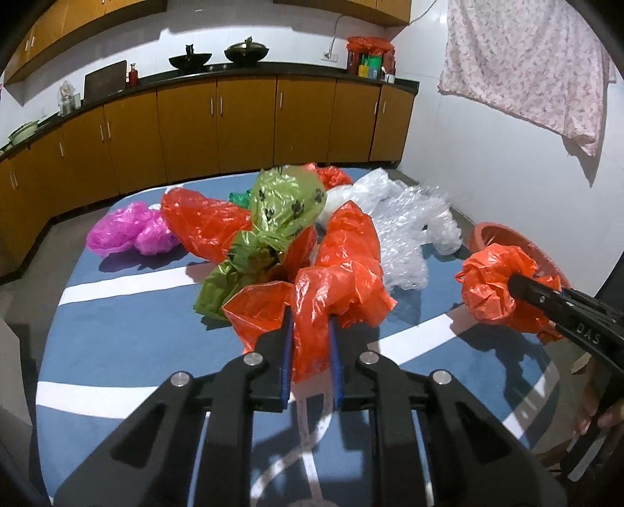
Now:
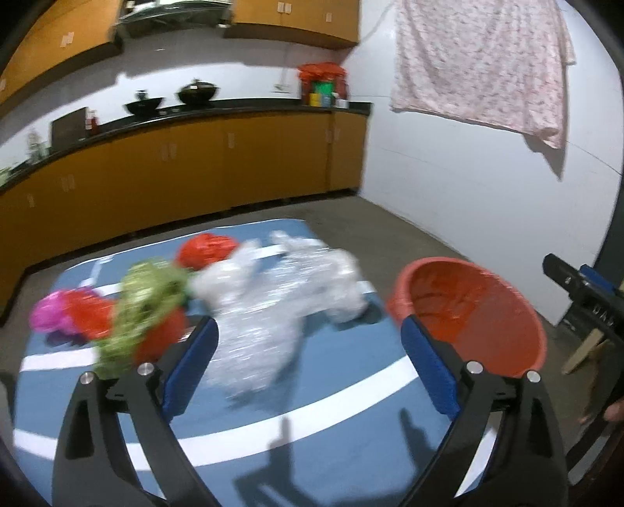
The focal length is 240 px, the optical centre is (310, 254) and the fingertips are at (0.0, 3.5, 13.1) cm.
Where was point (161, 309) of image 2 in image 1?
[308, 213]
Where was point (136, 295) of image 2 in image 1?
[281, 195]
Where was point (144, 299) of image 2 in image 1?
[292, 199]
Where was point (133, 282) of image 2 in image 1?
[276, 183]
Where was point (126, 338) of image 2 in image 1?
[277, 235]
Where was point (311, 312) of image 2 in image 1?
[422, 243]
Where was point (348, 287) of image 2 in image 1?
[447, 227]
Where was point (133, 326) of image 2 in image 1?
[280, 225]
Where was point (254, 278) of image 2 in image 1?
[378, 204]
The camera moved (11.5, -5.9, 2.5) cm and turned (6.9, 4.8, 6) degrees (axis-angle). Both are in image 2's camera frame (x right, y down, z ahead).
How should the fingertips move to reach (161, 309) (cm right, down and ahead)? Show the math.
In image 1: (308, 213)
Lens distortion: too large to triangulate
Depth by eye ≈ 18.5 cm
Right of the camera ≈ -13.7 cm
Down from the camera ≈ 5.0 cm
From the fingertips = (right, down, depth) - fingertips = (-13.7, 5.0, 18.5) - (0.0, 3.5, 13.1) = (-13.7, 1.5, 5.4) cm
Would the fingertips close on that exact spot? no
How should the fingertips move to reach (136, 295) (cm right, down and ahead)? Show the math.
In image 1: (281, 195)
Lens distortion: too large to triangulate
Depth by eye ≈ 17.2 cm
Right of the camera ≈ -15.7 cm
Down from the camera ≈ 3.7 cm
From the fingertips = (right, down, depth) - fingertips = (-15.7, 3.7, 17.2) - (0.0, 3.5, 13.1) = (-15.7, 0.2, 4.1) cm
Would the fingertips close on that exact spot? no
